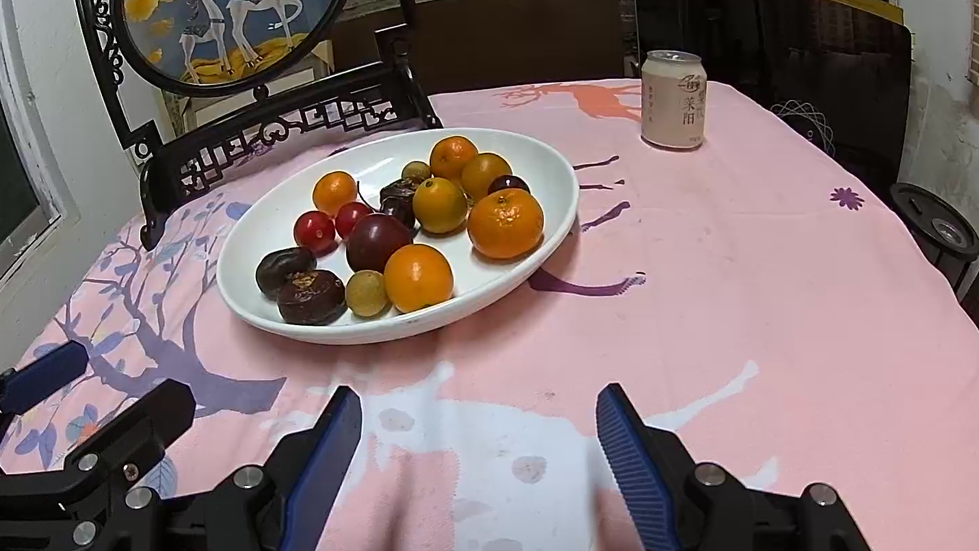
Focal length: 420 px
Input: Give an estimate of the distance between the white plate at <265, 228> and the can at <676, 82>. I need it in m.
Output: Approximately 0.375 m
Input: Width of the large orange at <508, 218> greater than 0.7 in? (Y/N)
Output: Y
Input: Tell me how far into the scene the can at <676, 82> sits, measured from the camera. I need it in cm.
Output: Approximately 31.8 cm
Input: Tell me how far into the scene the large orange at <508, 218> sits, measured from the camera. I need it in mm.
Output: Approximately 206 mm
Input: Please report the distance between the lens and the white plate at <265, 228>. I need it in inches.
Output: Approximately 12.1 in
